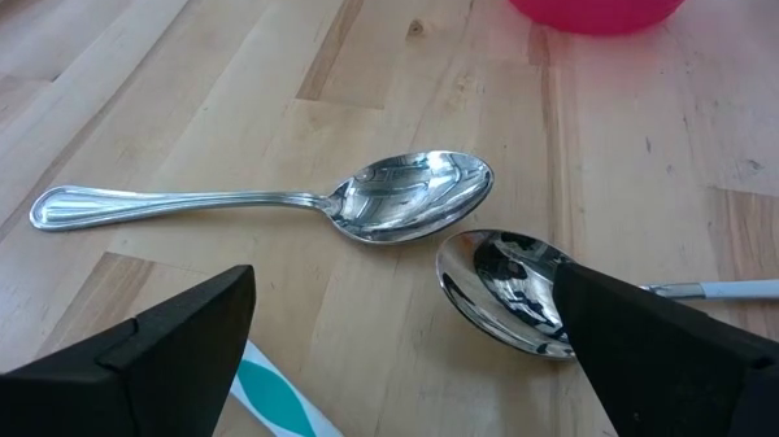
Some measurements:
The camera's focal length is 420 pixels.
How far off is the shiny metal spoon seen at [413, 192] from the fingertips in each gripper direction (centimetres)?
Answer: 0.6 cm to the right; 0.9 cm up; 4.7 cm forward
